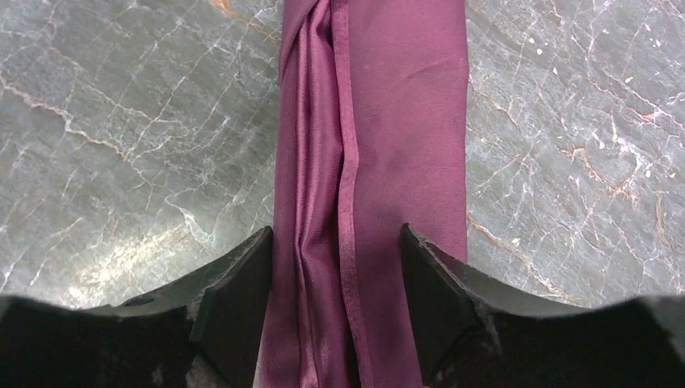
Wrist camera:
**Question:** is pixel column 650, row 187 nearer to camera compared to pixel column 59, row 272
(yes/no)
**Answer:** No.

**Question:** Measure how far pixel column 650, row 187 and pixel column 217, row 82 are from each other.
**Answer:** Around 23.2 centimeters.

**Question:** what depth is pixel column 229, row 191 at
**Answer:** About 15.4 centimeters from the camera.

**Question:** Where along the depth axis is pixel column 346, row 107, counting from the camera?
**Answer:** Pixel column 346, row 107 sits about 14.3 centimeters away.

